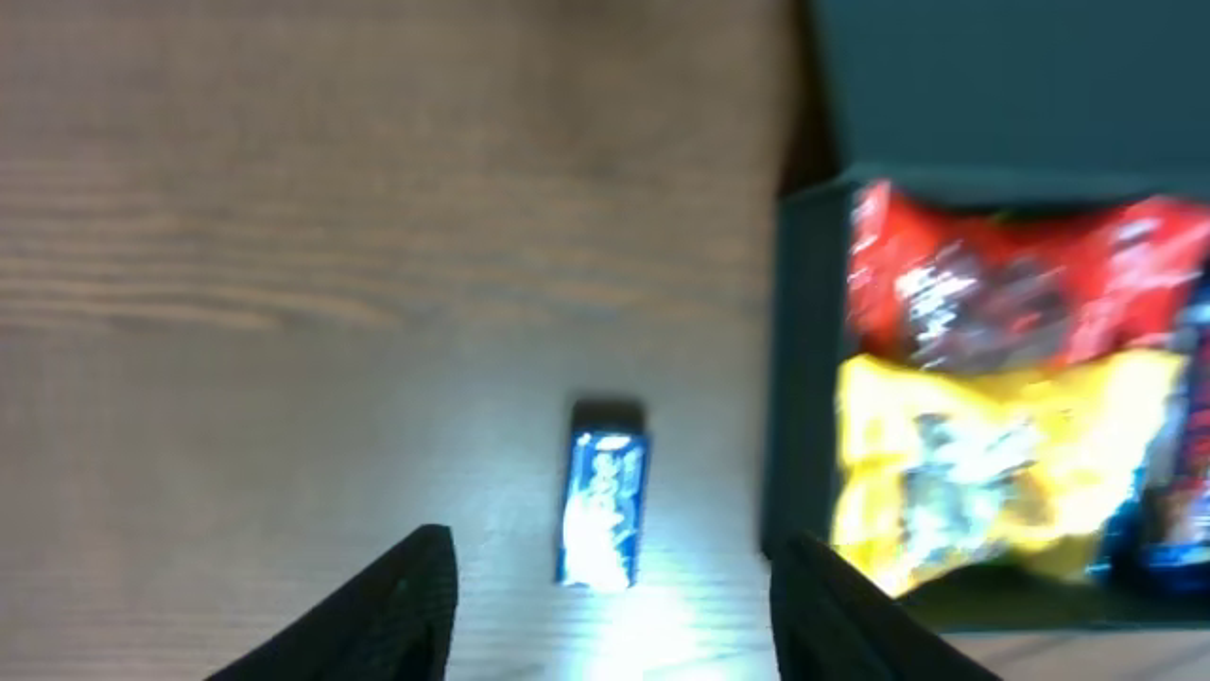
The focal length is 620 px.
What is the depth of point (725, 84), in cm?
29.2
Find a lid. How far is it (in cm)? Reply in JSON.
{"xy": [993, 91], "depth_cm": 23.7}
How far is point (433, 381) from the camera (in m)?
0.300
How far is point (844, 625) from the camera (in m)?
0.067
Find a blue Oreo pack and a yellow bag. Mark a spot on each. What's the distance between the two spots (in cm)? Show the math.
Blue Oreo pack: pixel (607, 471), depth ≈ 28.6 cm
Yellow bag: pixel (993, 460), depth ≈ 24.5 cm
Difference across the image ≈ 15.6 cm
Depth difference = 28.6 - 24.5 = 4.1 cm
Distance = sqrt(difference across the image^2 + depth difference^2) = sqrt(15.6^2 + 4.1^2) = 16.1 cm
